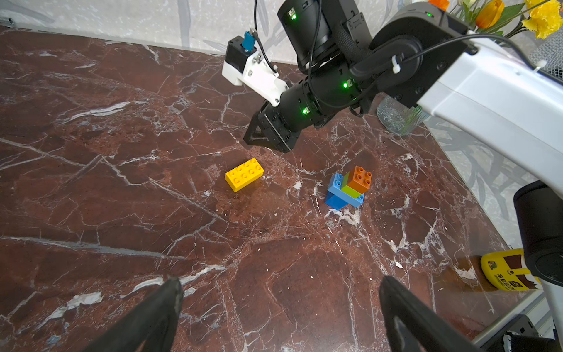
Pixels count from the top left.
What's the z-distance of the long yellow lego brick at <244, 178> from the camera? Give it in centimetres.
Answer: 35.0 centimeters.
What's the z-distance of the spot at pixel <354, 254> from the camera? Give it in centimetres.
Answer: 37.1 centimeters.
What's the z-distance of the spot at pixel <176, 147> from the camera? Give it in centimetres.
Answer: 35.6 centimeters.
